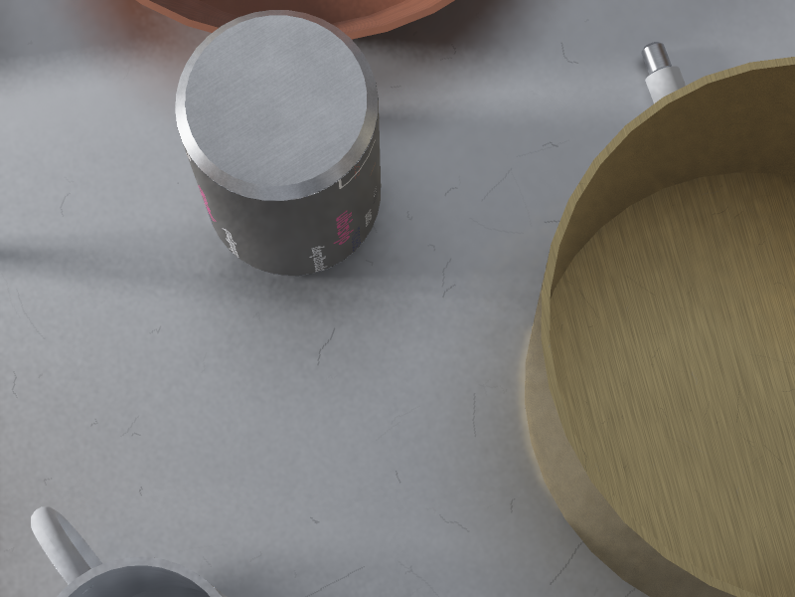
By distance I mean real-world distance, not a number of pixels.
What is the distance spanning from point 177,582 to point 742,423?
0.237m

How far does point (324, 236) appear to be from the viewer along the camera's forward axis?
2.115 feet

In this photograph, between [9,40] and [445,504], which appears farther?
[9,40]

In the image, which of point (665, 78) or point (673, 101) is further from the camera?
point (665, 78)

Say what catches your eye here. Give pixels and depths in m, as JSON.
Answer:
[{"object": "can", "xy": [283, 139], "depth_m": 0.592}]

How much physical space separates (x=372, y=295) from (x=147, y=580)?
0.499 ft

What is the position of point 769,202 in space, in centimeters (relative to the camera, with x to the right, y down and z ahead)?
(15.8, -4.1, 69.7)

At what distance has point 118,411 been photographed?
0.679 metres

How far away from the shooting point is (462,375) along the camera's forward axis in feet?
2.239

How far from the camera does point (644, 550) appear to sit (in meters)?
0.568

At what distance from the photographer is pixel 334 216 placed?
628mm

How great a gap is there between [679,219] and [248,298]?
18.4 centimetres

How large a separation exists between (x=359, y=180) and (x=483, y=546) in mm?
160

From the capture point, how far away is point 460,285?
69.2 cm

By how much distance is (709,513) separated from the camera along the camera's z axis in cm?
66.4

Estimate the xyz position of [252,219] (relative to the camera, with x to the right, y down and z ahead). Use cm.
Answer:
(-5.4, -3.0, 61.7)

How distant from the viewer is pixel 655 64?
70.5 centimetres

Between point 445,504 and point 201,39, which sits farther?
point 201,39
